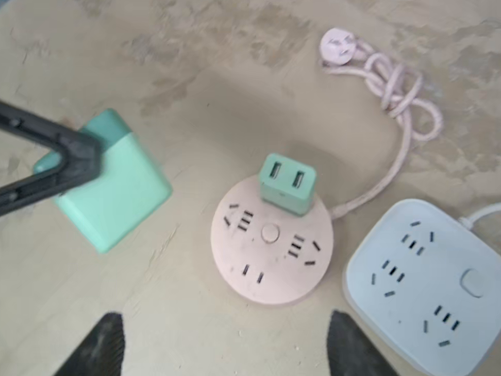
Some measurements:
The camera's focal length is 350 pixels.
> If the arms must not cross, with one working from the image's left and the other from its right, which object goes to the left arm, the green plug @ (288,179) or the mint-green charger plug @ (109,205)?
the mint-green charger plug
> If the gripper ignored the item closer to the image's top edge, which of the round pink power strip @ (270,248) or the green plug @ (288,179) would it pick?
the round pink power strip
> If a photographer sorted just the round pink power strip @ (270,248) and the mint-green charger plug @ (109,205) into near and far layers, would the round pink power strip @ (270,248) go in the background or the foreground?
the background
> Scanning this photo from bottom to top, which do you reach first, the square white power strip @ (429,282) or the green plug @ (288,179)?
the square white power strip
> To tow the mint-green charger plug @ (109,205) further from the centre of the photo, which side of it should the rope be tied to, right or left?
left
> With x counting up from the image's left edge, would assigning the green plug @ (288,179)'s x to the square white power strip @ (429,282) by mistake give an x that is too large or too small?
too small
